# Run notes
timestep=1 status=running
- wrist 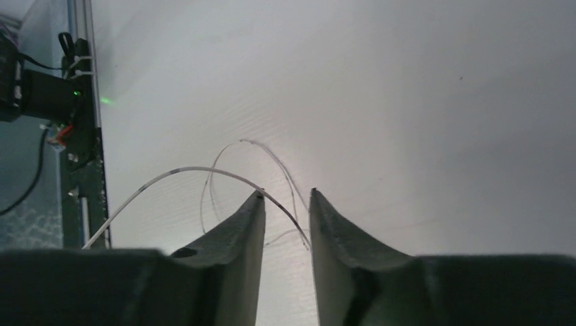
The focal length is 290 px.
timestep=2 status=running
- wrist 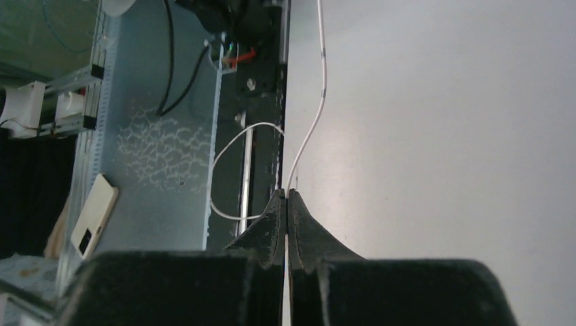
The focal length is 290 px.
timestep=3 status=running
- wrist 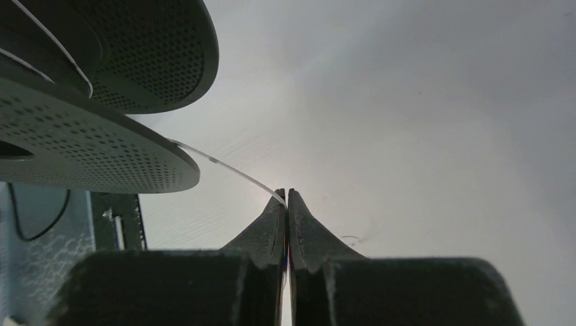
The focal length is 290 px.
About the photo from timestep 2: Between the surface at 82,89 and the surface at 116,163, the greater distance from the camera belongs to the surface at 82,89.
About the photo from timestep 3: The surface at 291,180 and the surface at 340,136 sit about 72 mm from each other.
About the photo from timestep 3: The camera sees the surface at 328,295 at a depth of 34 mm.
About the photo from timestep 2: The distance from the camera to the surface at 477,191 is 276 mm.
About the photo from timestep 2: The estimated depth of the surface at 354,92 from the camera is 356 mm.
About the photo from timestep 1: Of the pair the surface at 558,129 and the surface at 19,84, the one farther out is the surface at 19,84.
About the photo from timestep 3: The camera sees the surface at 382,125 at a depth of 279 mm.
